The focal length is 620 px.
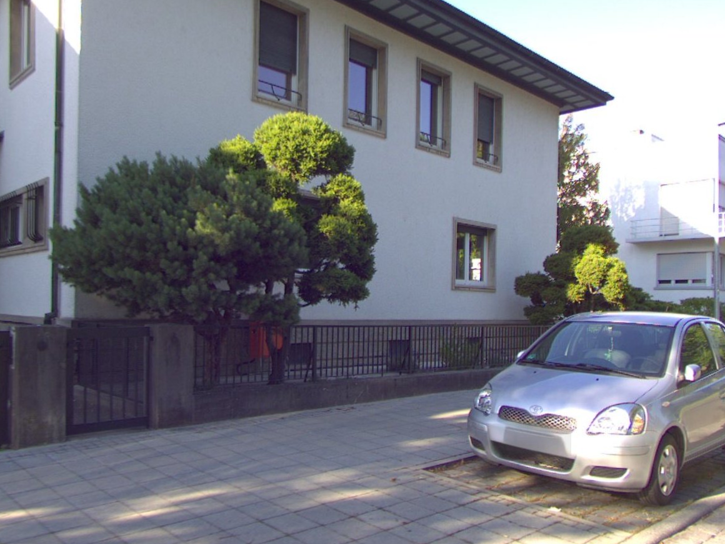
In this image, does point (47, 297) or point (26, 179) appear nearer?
point (47, 297)

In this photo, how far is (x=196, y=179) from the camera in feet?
25.5

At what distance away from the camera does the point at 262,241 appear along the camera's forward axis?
749 centimetres

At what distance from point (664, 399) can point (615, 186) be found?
31.7 metres

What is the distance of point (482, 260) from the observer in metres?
17.5

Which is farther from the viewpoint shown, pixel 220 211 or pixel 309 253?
pixel 309 253

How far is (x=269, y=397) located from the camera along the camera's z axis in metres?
7.62

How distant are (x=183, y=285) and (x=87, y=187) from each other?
7.52 ft

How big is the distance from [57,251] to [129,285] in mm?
1122

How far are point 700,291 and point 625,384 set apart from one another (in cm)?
2979

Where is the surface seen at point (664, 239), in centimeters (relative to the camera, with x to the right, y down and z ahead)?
(1463, -148, 3296)

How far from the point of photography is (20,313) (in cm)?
1024

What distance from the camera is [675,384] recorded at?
5.47 metres

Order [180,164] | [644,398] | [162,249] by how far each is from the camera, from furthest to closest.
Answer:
[180,164], [162,249], [644,398]

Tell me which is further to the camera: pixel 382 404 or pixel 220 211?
pixel 382 404

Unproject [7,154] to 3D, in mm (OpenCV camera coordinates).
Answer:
(-6766, -2172, 11181)

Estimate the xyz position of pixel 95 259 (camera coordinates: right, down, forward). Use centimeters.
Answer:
(-316, -15, 702)

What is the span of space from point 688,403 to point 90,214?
21.7 ft

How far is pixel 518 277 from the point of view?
1734cm

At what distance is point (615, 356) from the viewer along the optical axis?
6.71 m

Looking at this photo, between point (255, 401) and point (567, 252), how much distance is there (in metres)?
11.3

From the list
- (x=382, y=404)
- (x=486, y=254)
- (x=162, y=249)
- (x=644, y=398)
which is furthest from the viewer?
(x=486, y=254)

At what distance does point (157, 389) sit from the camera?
21.5 ft
